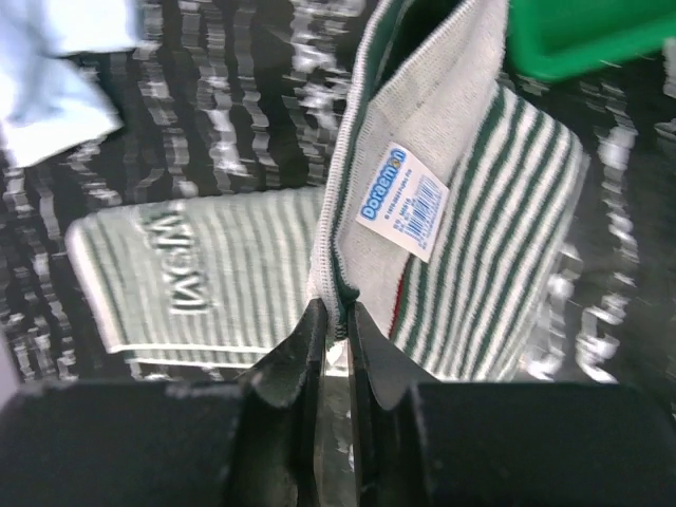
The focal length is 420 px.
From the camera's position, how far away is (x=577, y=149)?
305 millimetres

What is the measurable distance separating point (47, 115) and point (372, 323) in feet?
1.501

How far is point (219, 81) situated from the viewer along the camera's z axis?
37.4cm

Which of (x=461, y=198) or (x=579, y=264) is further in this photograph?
(x=579, y=264)

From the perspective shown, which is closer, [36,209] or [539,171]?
[539,171]

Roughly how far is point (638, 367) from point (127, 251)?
500 millimetres

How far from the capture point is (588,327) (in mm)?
333

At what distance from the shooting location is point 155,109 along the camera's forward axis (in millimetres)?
400

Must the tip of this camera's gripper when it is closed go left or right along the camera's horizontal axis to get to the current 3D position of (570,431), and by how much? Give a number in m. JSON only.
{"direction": "right", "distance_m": 0.019}

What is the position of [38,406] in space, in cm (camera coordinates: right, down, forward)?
(-2.4, 1.2, 3.3)

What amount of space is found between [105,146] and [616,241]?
0.483 metres

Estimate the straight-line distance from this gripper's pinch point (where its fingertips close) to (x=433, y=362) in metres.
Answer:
0.230

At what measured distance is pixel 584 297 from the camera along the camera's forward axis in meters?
0.329

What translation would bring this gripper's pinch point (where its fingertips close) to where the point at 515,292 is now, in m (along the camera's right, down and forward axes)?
(0.136, 0.007, 0.169)

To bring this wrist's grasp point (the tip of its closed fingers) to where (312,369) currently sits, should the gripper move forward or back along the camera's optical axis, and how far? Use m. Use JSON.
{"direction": "back", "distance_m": 0.060}

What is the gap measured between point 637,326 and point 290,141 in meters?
0.324

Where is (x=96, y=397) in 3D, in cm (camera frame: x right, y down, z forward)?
(-2.0, 1.1, 3.3)

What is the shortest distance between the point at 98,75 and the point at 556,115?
16.65 inches

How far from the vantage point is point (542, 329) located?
1.130 feet

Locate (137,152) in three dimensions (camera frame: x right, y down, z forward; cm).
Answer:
(-20.8, -10.7, 41.8)

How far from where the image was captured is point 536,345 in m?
0.350

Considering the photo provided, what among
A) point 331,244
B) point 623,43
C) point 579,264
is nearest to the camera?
point 331,244

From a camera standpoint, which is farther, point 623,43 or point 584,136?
point 584,136

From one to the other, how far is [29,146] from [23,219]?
0.094m

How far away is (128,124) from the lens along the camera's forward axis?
1.355 feet

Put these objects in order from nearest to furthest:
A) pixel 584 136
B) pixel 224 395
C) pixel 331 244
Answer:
pixel 224 395
pixel 331 244
pixel 584 136

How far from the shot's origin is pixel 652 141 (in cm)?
29.0
